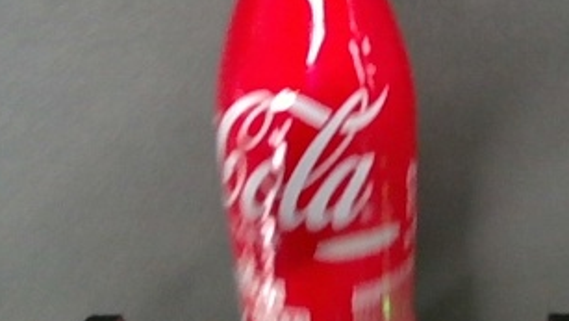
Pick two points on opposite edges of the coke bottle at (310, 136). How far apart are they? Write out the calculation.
Physical size ~ 4.5 cm
Edges: (215, 138), (415, 135)
Size in the image = sqrt((415 - 215)**2 + (138 - 135)**2) = 200 px
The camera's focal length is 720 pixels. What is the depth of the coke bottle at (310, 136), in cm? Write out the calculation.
Depth = focal length * physical size / size in the image = 720 * 4.5 / 200 = 16.2 cm
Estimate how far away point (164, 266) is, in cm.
21.7
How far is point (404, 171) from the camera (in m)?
0.161
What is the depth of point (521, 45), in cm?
19.7
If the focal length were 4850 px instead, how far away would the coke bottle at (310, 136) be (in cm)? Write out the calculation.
Depth = focal length * physical size / size in the image = 4850 * 4.5 / 200 = 109.1 cm
